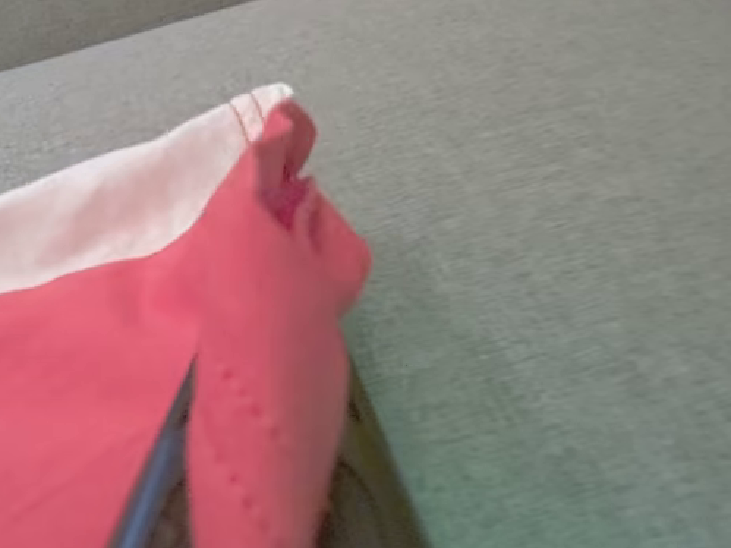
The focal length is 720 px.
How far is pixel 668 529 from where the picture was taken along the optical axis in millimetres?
155

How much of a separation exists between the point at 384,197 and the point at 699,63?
4.89 inches

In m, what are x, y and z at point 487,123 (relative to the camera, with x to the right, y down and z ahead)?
(0.037, -0.046, 0.228)

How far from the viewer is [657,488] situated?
6.31 inches

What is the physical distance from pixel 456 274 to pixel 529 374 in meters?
0.03

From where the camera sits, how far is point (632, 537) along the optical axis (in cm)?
15.4

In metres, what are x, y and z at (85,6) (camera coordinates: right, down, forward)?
(-0.151, -0.145, 0.371)

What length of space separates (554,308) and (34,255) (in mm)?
123

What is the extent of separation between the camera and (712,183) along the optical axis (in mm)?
216

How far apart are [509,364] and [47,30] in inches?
12.48

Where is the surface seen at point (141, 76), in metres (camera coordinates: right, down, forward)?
(-0.079, -0.070, 0.247)

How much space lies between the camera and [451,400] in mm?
169

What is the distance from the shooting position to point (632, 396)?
0.17 meters

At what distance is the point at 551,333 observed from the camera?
0.595ft

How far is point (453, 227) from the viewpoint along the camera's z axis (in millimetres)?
200

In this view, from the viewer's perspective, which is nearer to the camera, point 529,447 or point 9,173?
point 529,447

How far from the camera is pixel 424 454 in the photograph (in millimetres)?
160
